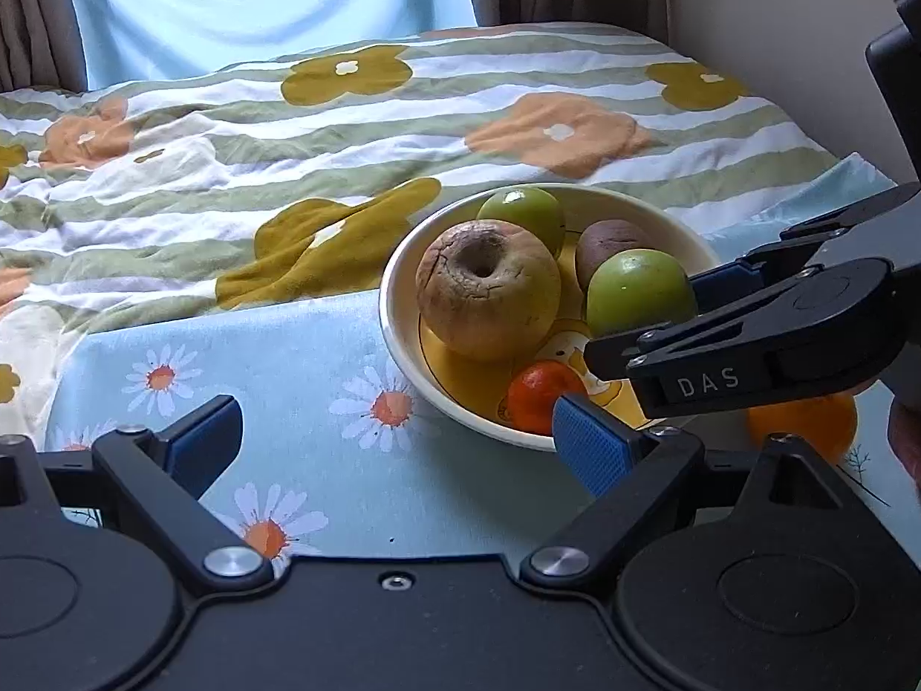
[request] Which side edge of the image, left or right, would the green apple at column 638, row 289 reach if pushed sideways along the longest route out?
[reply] left
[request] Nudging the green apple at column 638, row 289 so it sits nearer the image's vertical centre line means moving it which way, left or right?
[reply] left
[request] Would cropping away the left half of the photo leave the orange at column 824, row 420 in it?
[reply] yes
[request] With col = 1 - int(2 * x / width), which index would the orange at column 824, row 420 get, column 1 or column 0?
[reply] column 0
